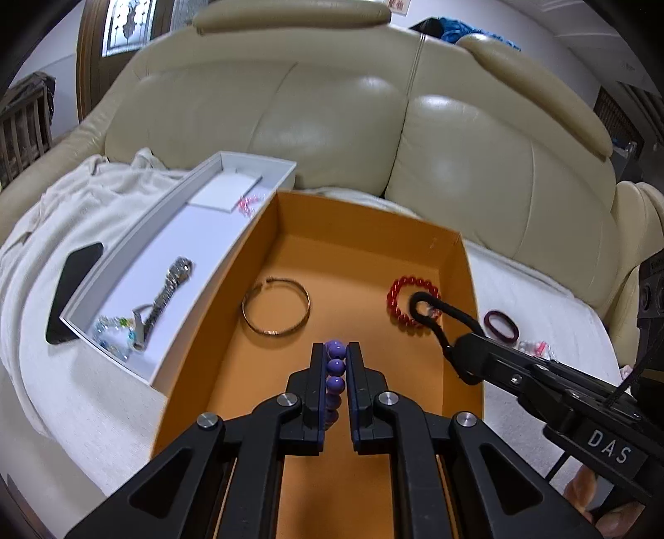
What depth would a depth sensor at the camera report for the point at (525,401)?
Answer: 8.2cm or so.
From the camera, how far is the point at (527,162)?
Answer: Approximately 31.9cm.
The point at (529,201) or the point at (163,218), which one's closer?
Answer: The point at (163,218), I think.
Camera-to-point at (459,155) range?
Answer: Looks like 34.9cm.
